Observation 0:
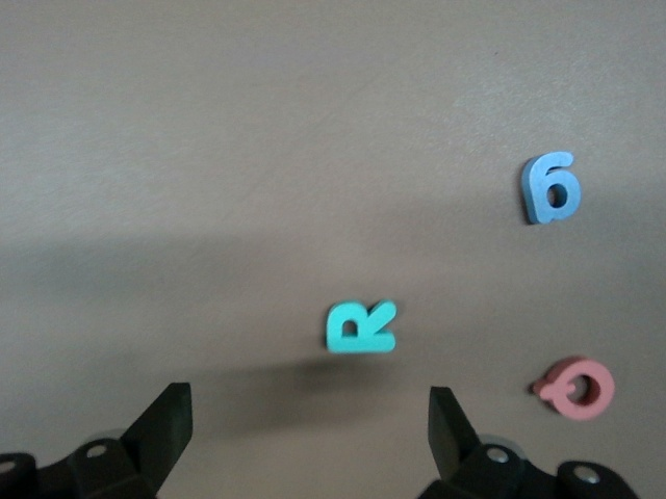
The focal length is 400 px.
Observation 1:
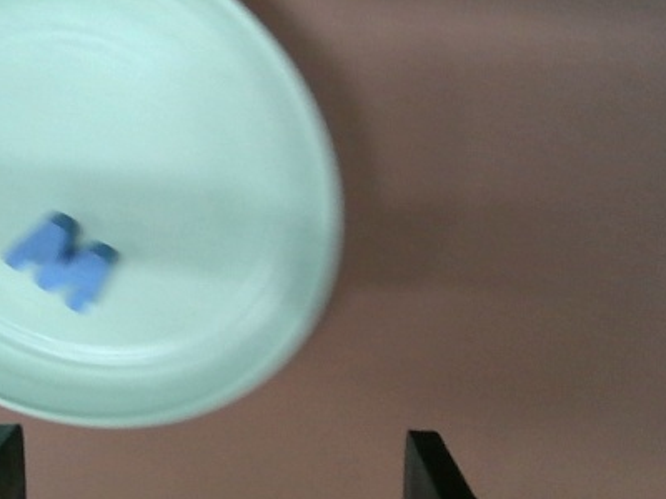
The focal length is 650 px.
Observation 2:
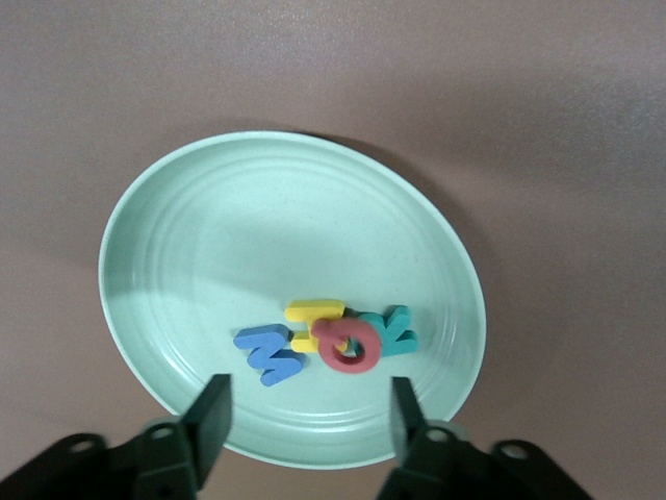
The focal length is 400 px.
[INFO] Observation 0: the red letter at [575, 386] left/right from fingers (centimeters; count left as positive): -13.7
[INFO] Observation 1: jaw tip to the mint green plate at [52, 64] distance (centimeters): 14.6
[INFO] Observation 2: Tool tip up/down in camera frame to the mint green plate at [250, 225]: up
